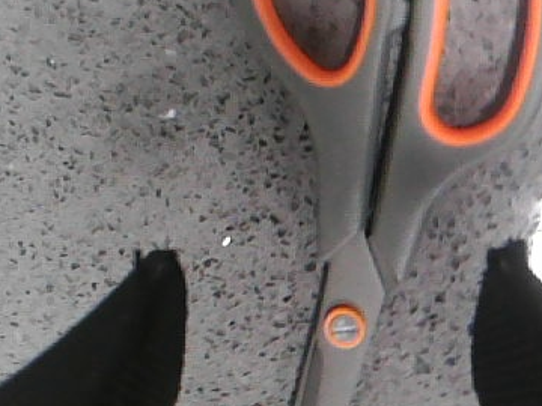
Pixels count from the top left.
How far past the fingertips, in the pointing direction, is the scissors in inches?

about 2.6 inches

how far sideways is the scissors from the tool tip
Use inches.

0.4 inches right

